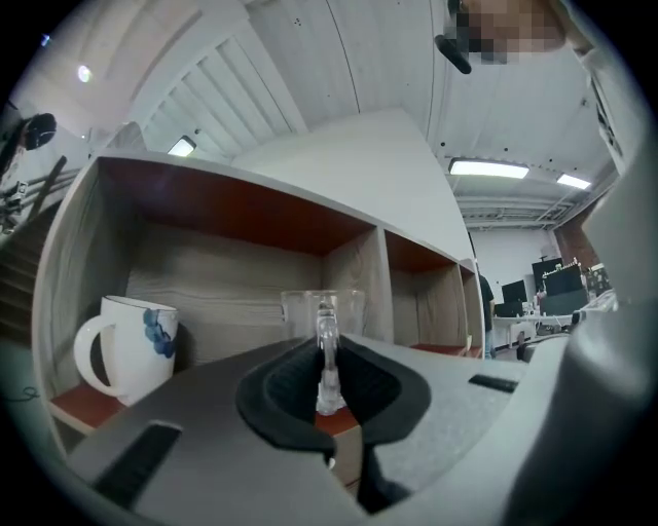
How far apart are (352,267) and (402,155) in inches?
42.27

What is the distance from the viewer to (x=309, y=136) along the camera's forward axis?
48.06 inches

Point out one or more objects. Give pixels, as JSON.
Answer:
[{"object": "cup", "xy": [322, 308]}]

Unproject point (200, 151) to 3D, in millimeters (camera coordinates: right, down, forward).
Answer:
(-1627, -1417, 1408)

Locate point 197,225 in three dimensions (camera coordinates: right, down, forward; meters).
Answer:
(-0.174, -0.049, 0.171)

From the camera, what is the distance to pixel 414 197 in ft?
2.46

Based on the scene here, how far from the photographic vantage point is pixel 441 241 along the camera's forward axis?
647 millimetres

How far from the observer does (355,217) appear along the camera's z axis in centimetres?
16.6

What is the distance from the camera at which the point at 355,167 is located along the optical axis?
3.063 ft

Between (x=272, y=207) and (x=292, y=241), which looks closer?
(x=272, y=207)

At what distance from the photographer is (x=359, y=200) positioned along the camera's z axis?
0.85 m

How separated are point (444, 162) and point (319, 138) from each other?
1741 mm

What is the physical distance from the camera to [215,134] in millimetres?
1246

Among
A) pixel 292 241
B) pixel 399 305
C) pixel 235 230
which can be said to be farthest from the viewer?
pixel 399 305

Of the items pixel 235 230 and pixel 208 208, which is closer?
pixel 208 208

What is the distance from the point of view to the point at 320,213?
160 mm

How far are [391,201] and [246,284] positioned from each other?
0.82 m

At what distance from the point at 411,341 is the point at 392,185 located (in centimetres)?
81.5
